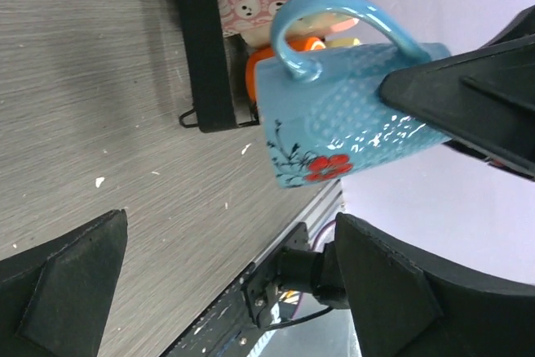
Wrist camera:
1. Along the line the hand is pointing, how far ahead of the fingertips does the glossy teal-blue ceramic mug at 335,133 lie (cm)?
Approximately 5.3 cm.
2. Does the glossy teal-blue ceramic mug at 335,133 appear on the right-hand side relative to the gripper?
yes
